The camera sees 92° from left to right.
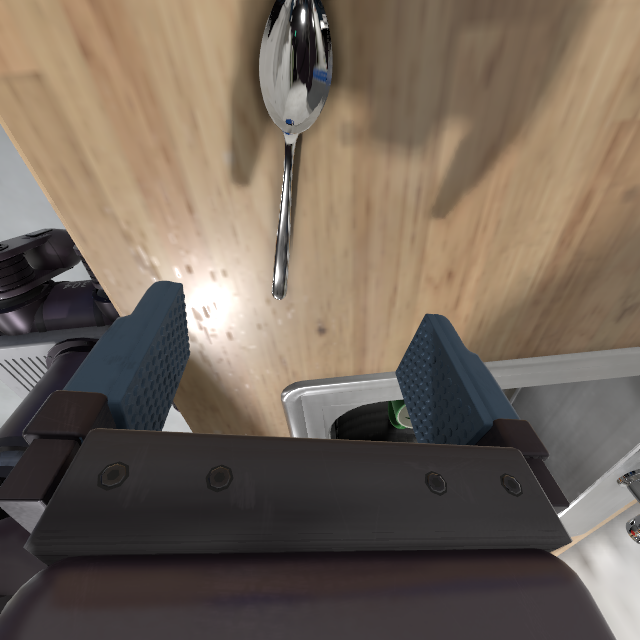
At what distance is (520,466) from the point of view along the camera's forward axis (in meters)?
0.070

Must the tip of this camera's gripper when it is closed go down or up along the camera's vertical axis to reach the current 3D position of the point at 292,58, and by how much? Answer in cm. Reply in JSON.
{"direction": "up", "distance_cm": 11.2}

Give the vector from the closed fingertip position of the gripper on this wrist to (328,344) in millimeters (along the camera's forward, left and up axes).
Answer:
(99, -13, -12)

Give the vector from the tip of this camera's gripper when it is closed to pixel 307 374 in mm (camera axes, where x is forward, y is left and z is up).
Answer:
(118, 4, -38)

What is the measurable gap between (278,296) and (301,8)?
131 mm

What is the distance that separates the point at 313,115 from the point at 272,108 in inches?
0.69

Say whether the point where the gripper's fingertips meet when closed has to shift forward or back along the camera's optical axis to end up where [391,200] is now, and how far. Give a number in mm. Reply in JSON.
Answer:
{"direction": "forward", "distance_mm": 34}

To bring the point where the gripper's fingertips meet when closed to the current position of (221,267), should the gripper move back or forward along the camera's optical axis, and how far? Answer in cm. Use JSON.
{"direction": "forward", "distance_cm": 5.2}

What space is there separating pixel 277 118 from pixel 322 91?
0.021m

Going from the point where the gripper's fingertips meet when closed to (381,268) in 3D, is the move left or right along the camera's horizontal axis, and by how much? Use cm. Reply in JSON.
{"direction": "right", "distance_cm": 4.5}

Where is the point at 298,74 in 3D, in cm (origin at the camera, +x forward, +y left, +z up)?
(12.7, 0.9, 10.2)

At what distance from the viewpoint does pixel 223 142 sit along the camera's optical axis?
0.143m

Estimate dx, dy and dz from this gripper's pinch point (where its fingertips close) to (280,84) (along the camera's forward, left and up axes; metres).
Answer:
(-0.003, 0.010, 0.104)

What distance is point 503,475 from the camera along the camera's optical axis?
2.67 inches

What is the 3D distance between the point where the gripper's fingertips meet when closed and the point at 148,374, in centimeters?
6.1

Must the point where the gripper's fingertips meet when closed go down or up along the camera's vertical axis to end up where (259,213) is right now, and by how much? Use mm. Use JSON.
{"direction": "up", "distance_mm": 63}

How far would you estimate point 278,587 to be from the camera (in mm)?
46

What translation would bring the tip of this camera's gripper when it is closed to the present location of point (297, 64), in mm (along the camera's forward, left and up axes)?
(-6, 3, 110)

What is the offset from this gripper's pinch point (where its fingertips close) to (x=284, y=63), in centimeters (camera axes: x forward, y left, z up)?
(-0.6, 0.8, 11.0)

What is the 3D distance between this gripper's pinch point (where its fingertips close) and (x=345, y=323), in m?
0.090
